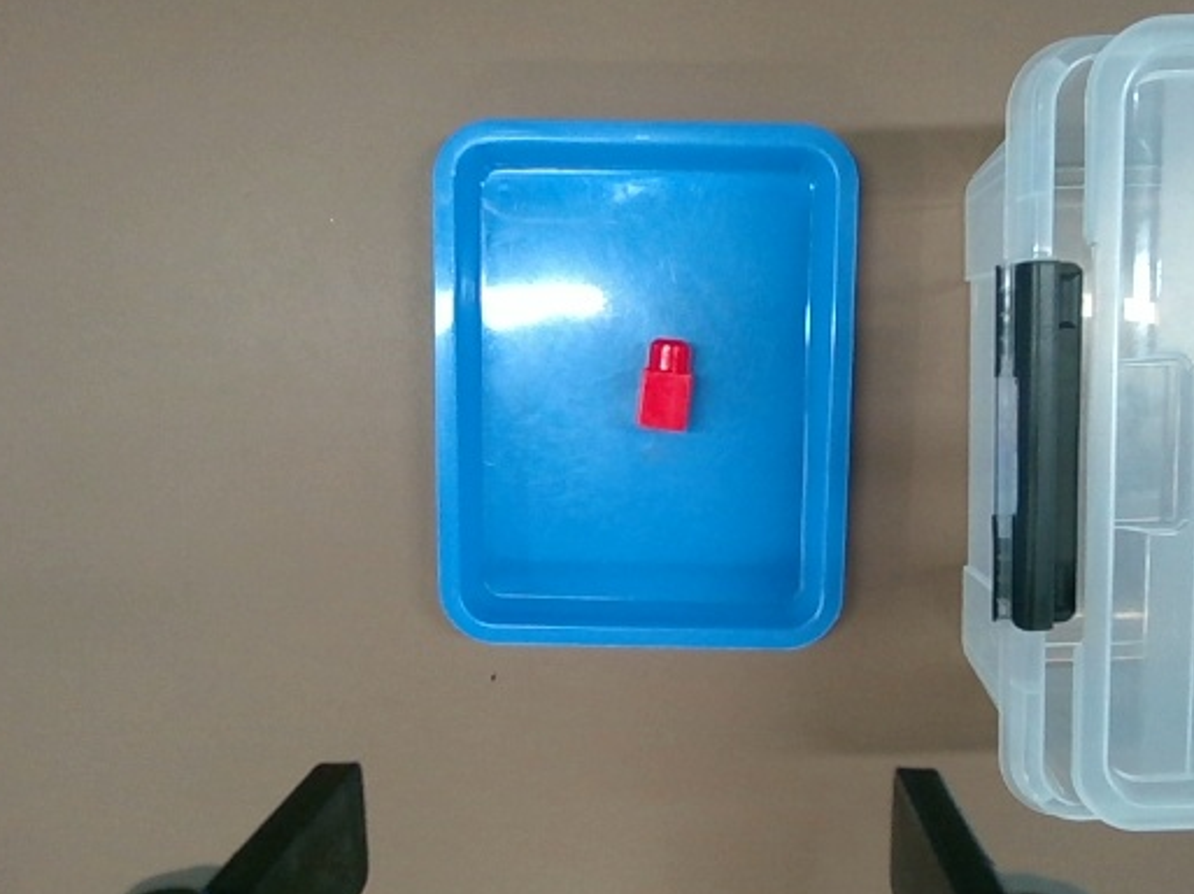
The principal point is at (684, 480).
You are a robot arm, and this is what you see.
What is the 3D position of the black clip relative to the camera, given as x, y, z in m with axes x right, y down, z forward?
(0.171, -0.015, 0.428)
